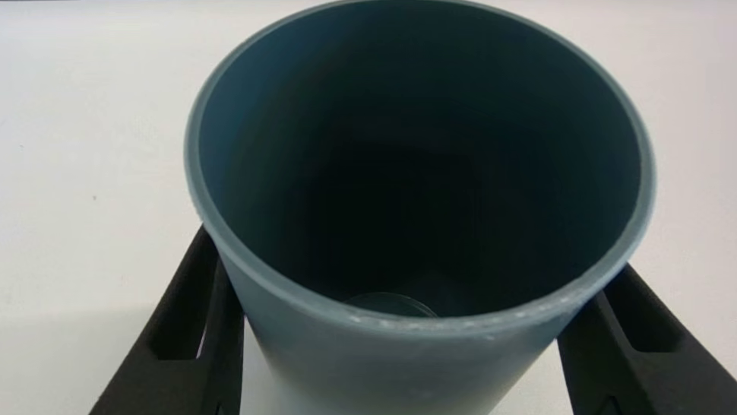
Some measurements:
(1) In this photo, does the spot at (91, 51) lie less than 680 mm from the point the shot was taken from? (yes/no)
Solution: yes
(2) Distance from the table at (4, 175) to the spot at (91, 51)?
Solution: 98 mm
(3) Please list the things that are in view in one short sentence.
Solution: A blue-grey cup, two black gripper fingers and a white surface are in view.
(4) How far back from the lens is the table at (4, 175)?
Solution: 226 mm
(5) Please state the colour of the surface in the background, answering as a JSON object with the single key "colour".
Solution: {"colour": "white"}
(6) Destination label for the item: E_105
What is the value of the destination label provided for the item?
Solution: E_105
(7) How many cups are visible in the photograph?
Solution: There is one cup visible in the photograph.
